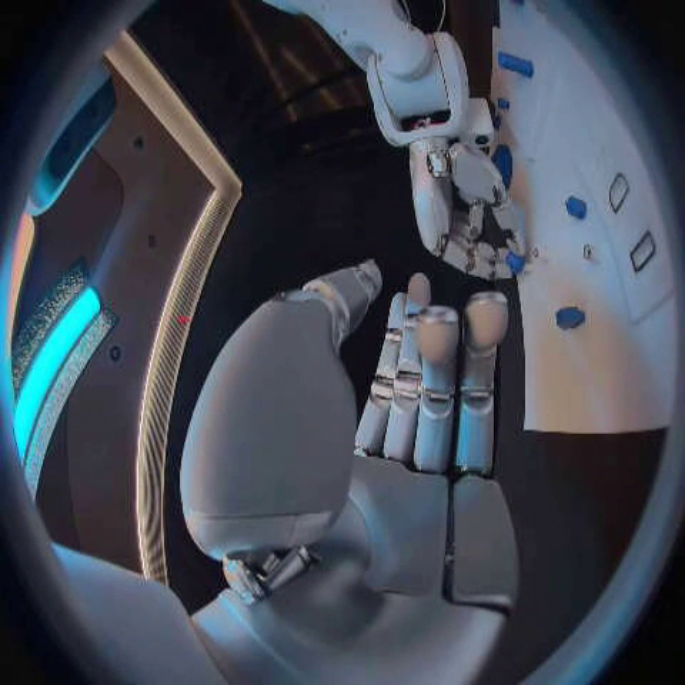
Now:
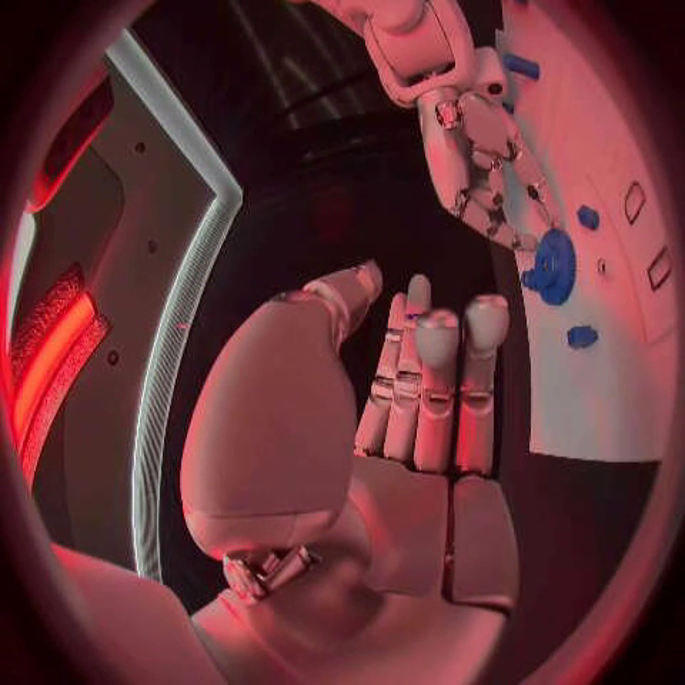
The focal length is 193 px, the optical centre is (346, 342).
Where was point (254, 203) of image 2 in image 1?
[254, 195]
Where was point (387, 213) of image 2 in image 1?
[387, 203]
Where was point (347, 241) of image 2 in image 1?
[347, 232]
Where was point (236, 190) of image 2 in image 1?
[235, 183]
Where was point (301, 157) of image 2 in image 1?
[300, 149]
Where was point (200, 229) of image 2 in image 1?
[200, 222]
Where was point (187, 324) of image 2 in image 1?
[188, 318]
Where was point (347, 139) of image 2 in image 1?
[346, 130]
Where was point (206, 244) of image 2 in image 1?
[206, 238]
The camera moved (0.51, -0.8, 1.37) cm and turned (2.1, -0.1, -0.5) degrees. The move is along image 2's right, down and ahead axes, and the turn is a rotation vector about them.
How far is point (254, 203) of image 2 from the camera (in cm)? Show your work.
Match in image 1: (254, 195)
Lens distortion: too large to triangulate
Estimated depth: about 130.3 cm
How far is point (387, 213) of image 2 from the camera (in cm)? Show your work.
Match in image 1: (387, 203)
Lens distortion: too large to triangulate
Estimated depth: about 79.3 cm
